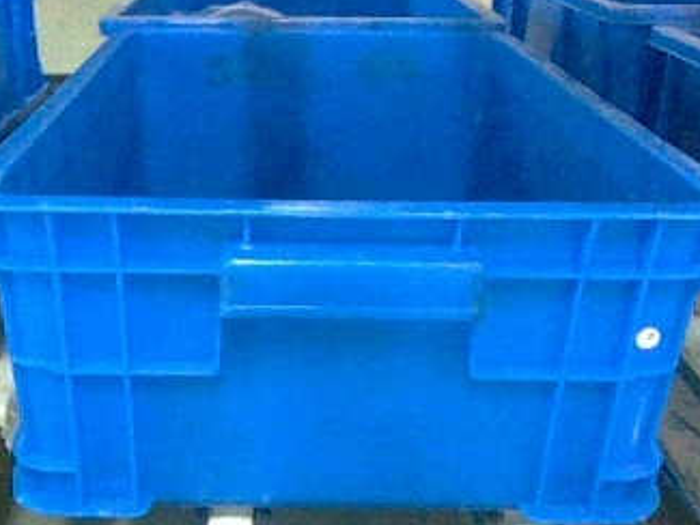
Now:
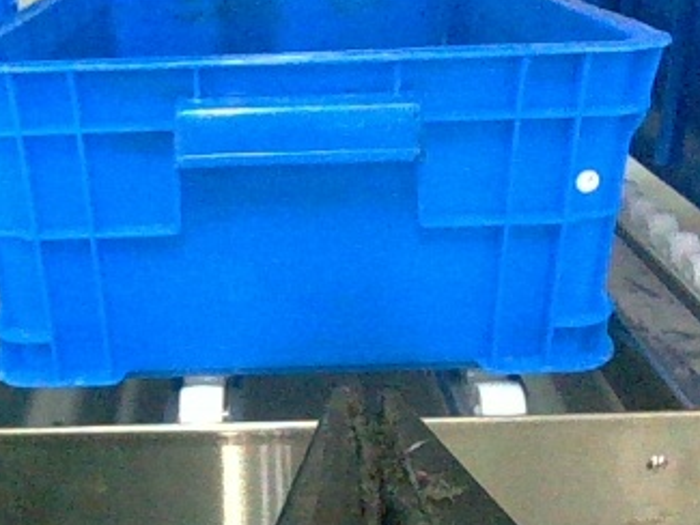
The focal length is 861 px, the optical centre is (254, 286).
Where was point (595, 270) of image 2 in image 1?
[649, 424]
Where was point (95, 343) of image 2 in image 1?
[122, 474]
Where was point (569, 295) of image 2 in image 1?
[620, 450]
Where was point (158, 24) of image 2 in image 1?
[185, 86]
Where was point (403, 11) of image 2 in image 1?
[437, 83]
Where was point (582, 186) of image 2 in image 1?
[642, 343]
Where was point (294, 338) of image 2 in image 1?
[329, 479]
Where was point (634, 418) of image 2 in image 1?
out of view
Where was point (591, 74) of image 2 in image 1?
[661, 240]
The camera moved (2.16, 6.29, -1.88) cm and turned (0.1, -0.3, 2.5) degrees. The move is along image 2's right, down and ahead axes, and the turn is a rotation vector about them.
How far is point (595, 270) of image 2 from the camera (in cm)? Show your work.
Same point in image 1: (649, 424)
Lens distortion: small
With the camera's turn undone = (649, 424) rotated by (-0.1, 0.3, -2.5) degrees = (660, 408)
Shift in y = 408 - 270 = 138 px
Pixels from centre = 408 - 286 = 122 px
Depth = (focal length * move down - pixels from centre * move ahead) / shift = (861 * 6.29 - 122 * (-1.88)) / 138 = (5415.69 - (-229.36)) / 138 = 5645.05 / 138 = 40.9 cm
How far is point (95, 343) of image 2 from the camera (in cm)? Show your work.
Same point in image 1: (122, 474)
Lens distortion: small
With the camera's turn undone = (122, 474) rotated by (-0.1, 0.3, -2.5) degrees = (135, 481)
Shift in y = 481 - 343 = 138 px
Pixels from centre = 481 - 286 = 195 px
Depth = (focal length * move down - pixels from centre * move ahead) / shift = (861 * 6.29 - 195 * (-1.88)) / 138 = (5415.69 - (-366.6)) / 138 = 5782.29 / 138 = 41.9 cm
